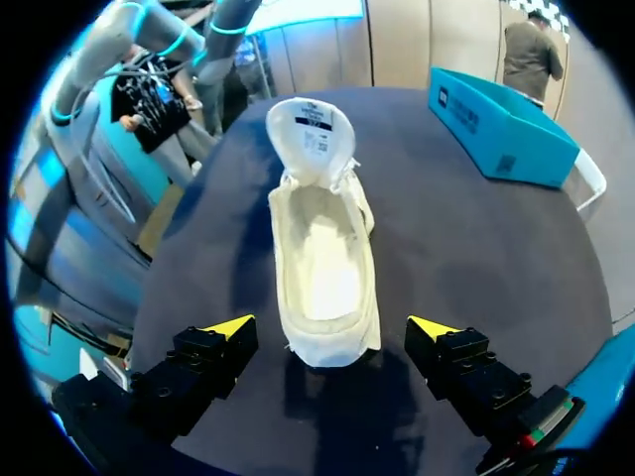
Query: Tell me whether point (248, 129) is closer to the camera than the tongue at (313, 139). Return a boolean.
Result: false
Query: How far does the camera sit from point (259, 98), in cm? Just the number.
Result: 161.6
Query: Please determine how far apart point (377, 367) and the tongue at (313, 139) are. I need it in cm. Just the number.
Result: 22.4
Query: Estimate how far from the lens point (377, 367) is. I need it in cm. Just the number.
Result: 18.2
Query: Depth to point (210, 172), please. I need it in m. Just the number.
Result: 0.415
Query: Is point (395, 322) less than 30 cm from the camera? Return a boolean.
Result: true
